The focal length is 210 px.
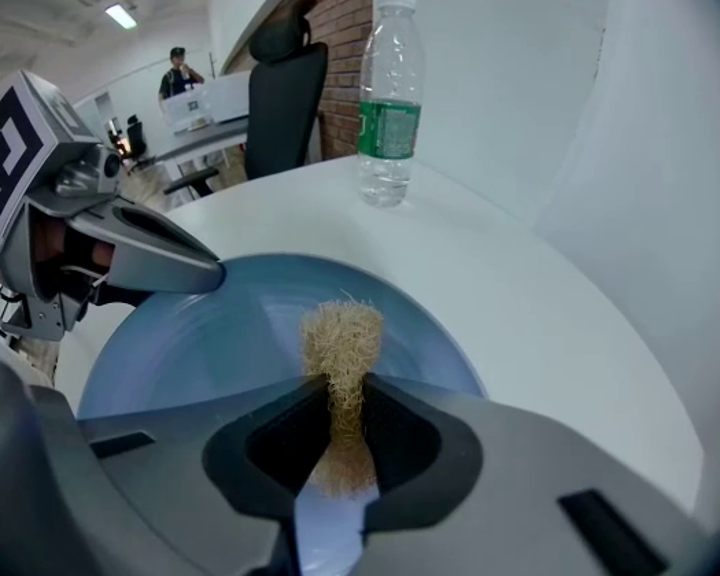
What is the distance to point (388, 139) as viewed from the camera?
17.2 cm

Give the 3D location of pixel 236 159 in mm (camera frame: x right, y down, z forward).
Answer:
(-1626, -1687, 2184)

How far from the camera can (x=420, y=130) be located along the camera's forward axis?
1.013 feet

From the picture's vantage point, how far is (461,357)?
0.105 m

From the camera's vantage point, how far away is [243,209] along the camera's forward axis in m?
0.235

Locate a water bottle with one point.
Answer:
(390, 104)

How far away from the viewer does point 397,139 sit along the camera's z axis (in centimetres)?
17.2

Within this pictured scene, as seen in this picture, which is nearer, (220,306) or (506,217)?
(220,306)

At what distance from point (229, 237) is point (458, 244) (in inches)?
9.82

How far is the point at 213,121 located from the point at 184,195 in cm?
60.1

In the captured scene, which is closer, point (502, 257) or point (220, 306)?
point (220, 306)

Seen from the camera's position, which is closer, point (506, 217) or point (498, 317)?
point (498, 317)

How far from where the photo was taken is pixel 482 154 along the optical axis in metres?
0.245

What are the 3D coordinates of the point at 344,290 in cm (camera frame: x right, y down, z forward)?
(-1.0, 0.2, 14.3)

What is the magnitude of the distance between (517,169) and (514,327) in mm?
214

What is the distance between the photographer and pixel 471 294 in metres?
0.169

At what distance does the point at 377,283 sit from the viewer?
5.32 inches

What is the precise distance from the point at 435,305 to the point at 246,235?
0.668ft
